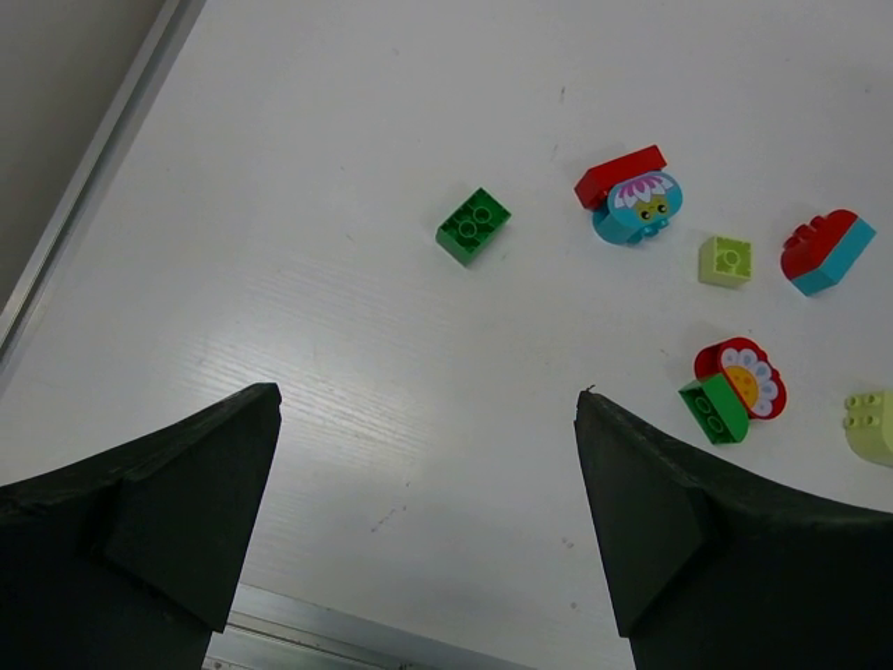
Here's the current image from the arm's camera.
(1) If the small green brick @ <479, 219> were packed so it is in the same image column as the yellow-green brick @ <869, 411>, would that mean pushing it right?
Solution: yes
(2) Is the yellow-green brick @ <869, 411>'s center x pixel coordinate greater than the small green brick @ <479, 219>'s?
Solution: yes
